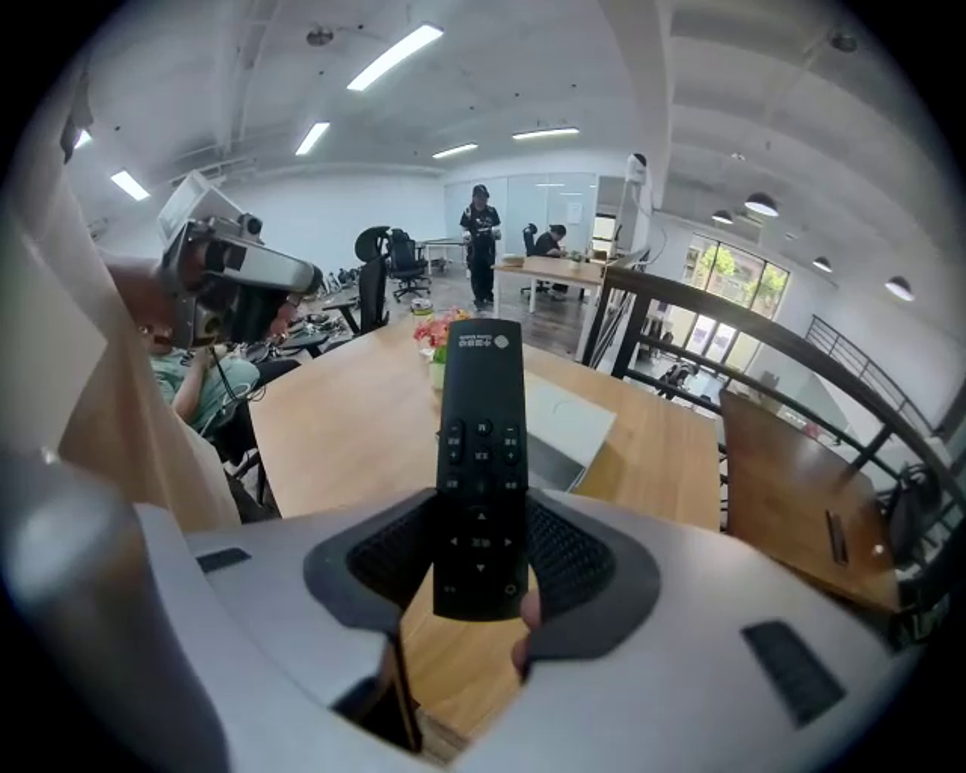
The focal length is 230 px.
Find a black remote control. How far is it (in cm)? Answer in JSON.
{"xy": [480, 468], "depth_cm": 10.1}
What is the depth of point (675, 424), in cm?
47.7
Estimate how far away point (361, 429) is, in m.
0.477
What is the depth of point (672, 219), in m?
3.928
